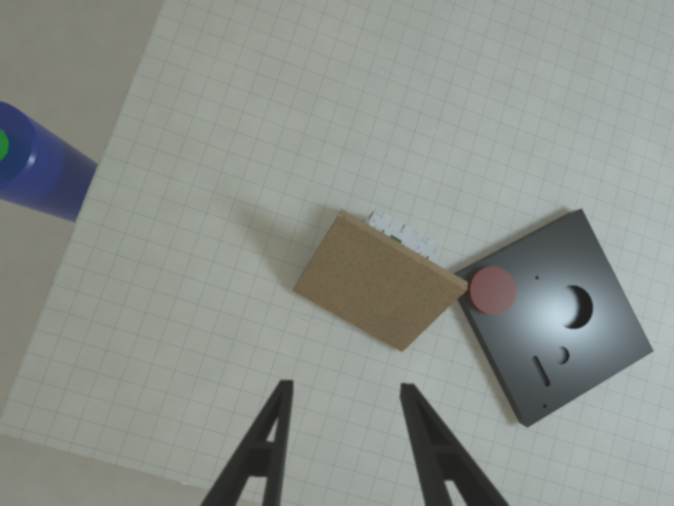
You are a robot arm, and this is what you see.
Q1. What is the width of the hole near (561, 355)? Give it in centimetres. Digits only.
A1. 1.9

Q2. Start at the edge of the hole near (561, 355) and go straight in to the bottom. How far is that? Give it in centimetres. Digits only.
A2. 0.5

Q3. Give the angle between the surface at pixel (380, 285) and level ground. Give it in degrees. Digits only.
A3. 47

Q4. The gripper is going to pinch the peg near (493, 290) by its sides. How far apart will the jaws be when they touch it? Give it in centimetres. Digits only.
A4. 5.1

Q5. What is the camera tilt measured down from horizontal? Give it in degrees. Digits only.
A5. 81

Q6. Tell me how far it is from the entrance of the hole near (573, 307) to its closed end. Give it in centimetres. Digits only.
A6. 1.5

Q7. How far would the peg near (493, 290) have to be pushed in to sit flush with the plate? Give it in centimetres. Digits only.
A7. 0.8

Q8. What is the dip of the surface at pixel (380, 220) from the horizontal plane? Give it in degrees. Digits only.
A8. 0

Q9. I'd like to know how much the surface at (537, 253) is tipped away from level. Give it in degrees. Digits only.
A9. 0

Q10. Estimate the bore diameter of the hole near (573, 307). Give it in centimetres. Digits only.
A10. 4.9

